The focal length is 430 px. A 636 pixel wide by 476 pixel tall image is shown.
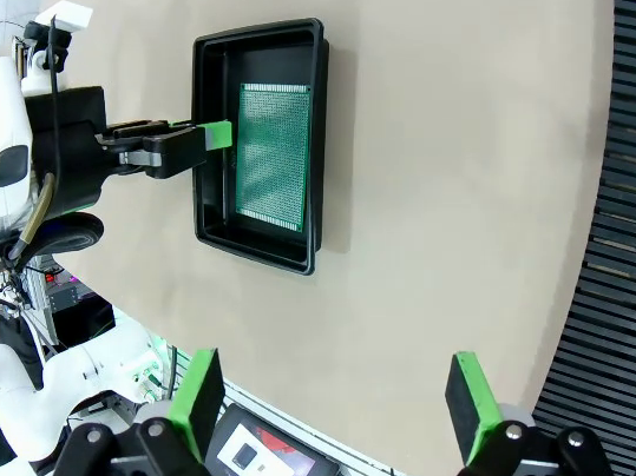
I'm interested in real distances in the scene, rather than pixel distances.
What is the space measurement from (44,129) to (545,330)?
35.2 cm

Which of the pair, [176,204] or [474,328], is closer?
[474,328]

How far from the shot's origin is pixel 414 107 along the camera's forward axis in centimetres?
26.7

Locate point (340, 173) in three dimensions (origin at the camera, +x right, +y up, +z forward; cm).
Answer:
(1.7, 4.8, 31.5)

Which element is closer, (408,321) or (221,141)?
(408,321)

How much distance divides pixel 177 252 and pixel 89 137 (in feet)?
0.799

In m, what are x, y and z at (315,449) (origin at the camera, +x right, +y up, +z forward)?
(-0.005, -0.347, 0.632)

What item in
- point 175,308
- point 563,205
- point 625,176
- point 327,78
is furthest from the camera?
point 175,308

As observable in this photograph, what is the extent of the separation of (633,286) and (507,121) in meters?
0.123

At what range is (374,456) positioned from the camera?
0.364m

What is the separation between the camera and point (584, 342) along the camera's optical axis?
21.2 cm

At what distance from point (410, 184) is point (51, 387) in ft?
2.533

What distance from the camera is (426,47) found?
0.251 m

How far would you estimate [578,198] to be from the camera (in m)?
0.216

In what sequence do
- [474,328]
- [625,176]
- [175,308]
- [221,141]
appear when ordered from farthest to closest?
[175,308] > [221,141] > [474,328] > [625,176]

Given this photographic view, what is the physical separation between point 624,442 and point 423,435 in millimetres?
170

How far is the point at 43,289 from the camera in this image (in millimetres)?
1608

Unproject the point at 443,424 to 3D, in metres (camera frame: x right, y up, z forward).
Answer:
(0.101, -0.152, 0.310)

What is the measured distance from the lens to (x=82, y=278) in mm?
711

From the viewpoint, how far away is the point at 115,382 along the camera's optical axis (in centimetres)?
78.5

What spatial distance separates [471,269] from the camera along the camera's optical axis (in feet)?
0.884

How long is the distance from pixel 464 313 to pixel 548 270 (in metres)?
0.068

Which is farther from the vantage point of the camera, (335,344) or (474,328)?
(335,344)
